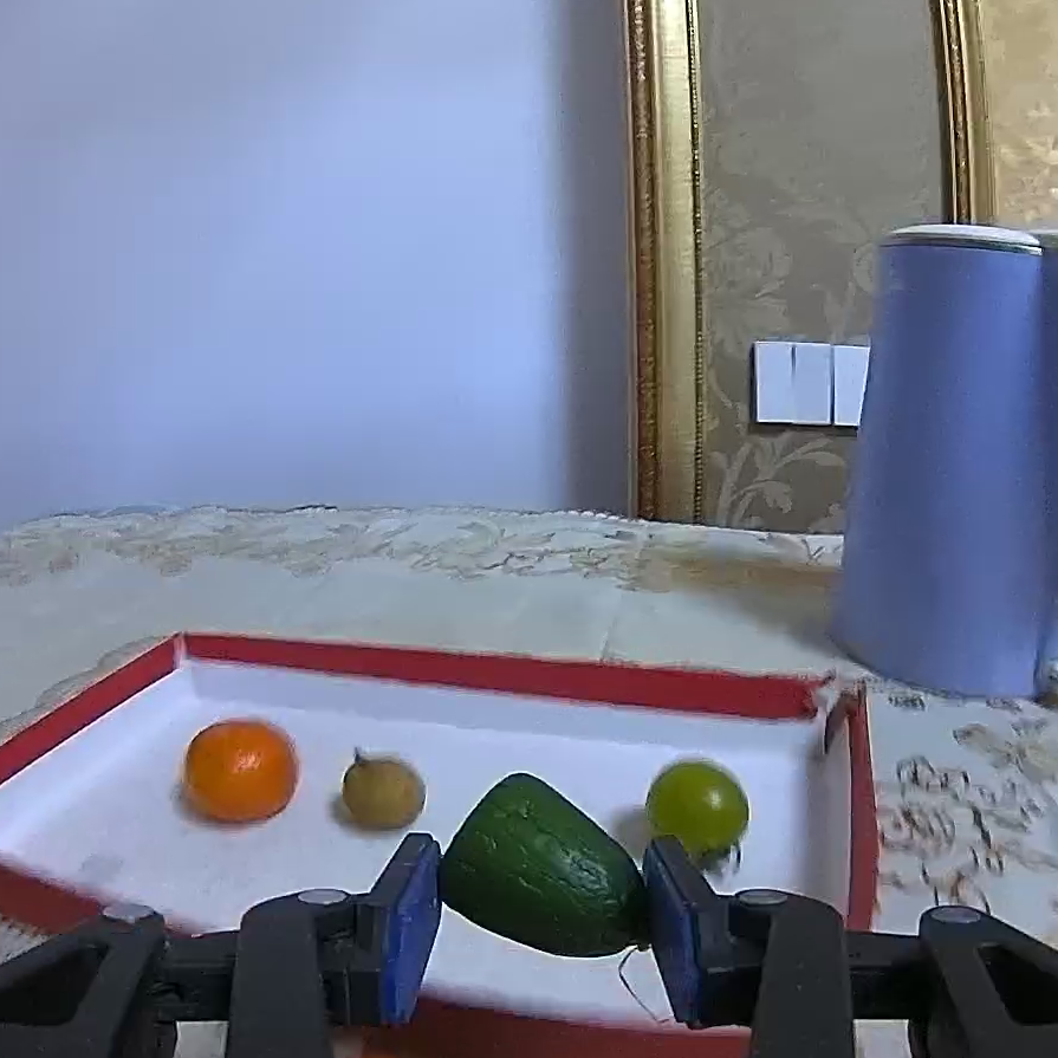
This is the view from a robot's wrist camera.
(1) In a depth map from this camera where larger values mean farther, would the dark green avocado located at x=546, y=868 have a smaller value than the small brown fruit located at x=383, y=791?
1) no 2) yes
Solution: 2) yes
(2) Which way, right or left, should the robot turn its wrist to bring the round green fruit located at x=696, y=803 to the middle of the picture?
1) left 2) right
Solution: 2) right
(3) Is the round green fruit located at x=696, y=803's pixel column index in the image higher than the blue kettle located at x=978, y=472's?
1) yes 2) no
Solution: 2) no
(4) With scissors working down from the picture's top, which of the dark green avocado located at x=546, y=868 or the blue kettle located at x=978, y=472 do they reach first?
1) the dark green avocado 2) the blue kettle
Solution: 2) the blue kettle
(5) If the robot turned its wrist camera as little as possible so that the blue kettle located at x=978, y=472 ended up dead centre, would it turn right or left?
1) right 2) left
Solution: 1) right
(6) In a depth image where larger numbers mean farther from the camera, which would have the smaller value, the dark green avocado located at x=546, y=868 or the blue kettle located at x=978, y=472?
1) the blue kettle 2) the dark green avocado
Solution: 2) the dark green avocado
